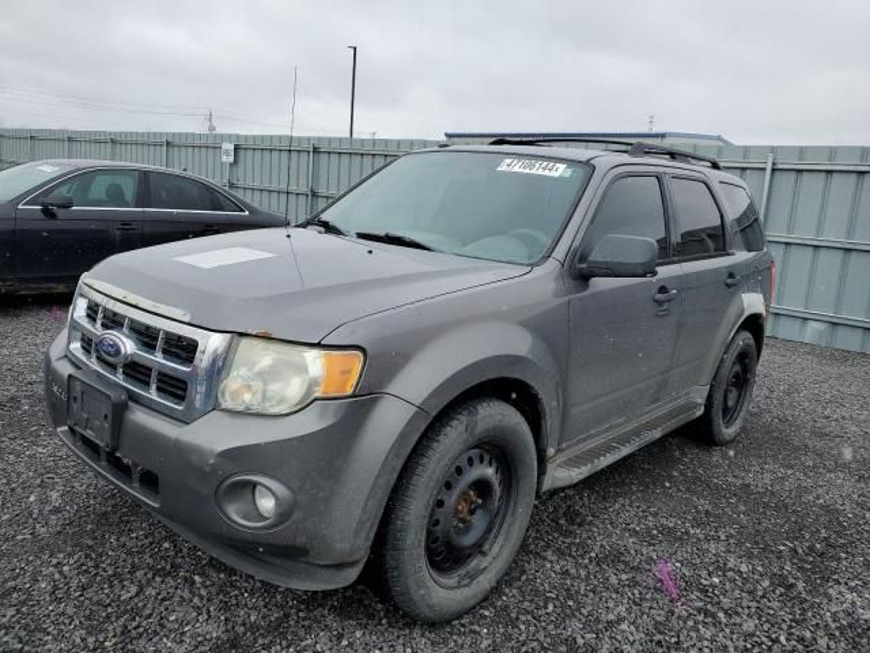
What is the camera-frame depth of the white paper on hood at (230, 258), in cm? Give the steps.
Opposite edges: (174, 258), (274, 256)
Real span parallel to the image plane ≈ 37.9 cm
Apparent span = √((274 − 174)² + (258 − 256)²) = 100 px
Focal length ≈ 690 px
Depth = focal length × real span ÷ apparent span = 690 × 37.9 ÷ 100 = 261.5 cm
